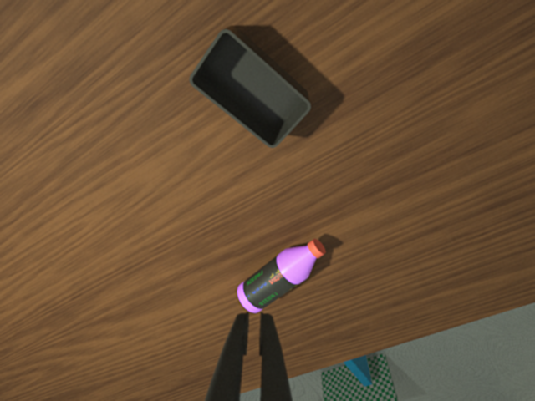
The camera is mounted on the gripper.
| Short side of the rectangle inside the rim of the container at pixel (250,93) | 0.071 metres |
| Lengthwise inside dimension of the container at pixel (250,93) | 0.129 metres |
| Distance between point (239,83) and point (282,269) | 0.300 metres |
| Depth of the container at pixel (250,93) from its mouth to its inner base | 0.051 metres |
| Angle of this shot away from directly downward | 32 deg |
